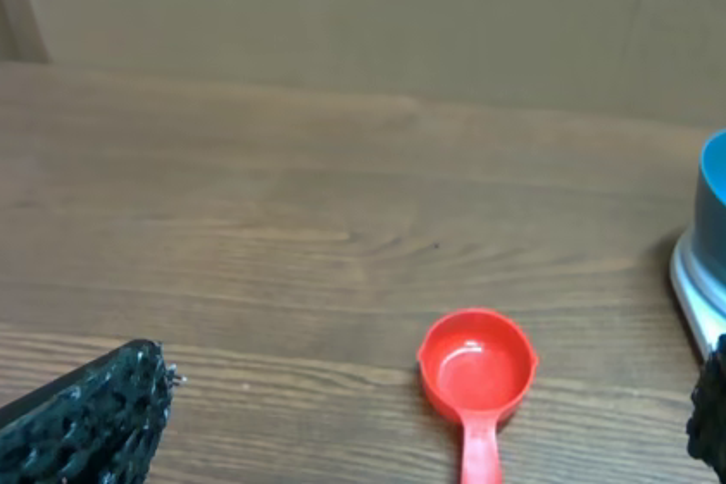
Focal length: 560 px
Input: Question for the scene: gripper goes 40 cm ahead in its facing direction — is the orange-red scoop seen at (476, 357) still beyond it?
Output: No
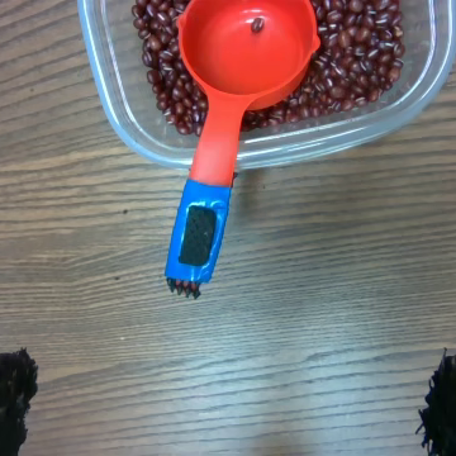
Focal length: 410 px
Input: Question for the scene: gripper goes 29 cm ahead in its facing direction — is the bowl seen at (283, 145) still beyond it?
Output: No
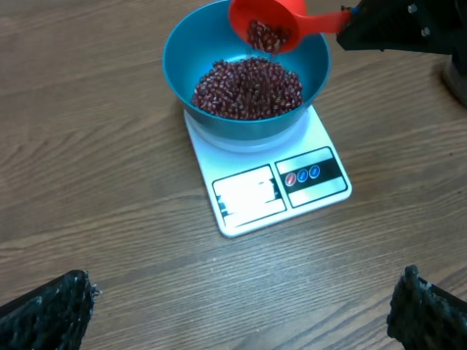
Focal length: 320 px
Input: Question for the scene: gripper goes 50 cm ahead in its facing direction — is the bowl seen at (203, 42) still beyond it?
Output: No
